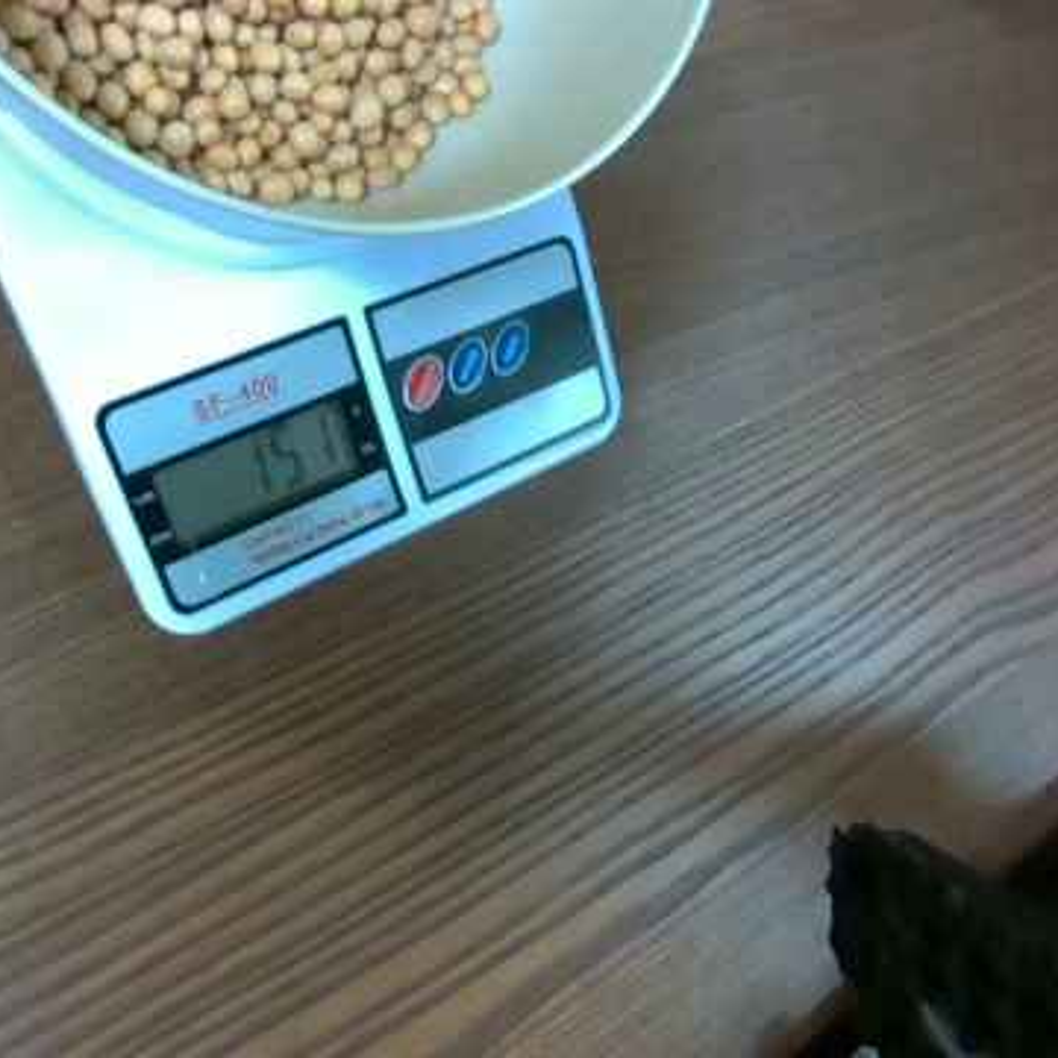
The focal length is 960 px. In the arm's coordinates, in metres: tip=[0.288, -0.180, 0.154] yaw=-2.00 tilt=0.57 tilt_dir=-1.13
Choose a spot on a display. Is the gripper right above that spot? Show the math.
Display: at (239, 483)
Going straight down, the gripper lands at: (163, 640)
Offset right in the image ≈ 0.016 m
Offset up in the image ≈ 0.042 m
Image right, in the arm's axes = (cos(yaw), sin(yaw)) = (cos(-2.00), sin(-2.00)) = (-0.416, -0.909)
Image up, in the arm's axes = (-sin(yaw), cos(yaw)) = (0.909, -0.416)
Move = offset right × image right + offset up × image up = 0.016 × (-0.416, -0.909) + 0.042 × (0.909, -0.416) = (0.032, -0.032) m
Goal = tip + move = (0.288, -0.180) + (0.032, -0.032) = (0.320, -0.212) m
Distance to move = √(0.032² + (-0.032)²) = 0.045 m
Lined up (within 0.02 m)? 0.045 ≥ 0.02, so no
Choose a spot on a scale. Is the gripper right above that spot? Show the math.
Scale: at (315, 386)
Going straight down, the gripper lands at: (163, 640)
Offset right in the image ≈ 0.035 m
Offset up in the image ≈ 0.066 m
Image right, in the arm's axes = (cos(yaw), sin(yaw)) = (cos(-2.00), sin(-2.00)) = (-0.416, -0.909)
Image up, in the arm's axes = (-sin(yaw), cos(yaw)) = (0.909, -0.416)
Move = offset right × image right + offset up × image up = 0.035 × (-0.416, -0.909) + 0.066 × (0.909, -0.416) = (0.045, -0.059) m
Goal = tip + move = (0.288, -0.180) + (0.045, -0.059) = (0.333, -0.239) m
Distance to move = √(0.045² + (-0.059)²) = 0.074 m
Lined up (within 0.02 m)? 0.074 ≥ 0.02, so no
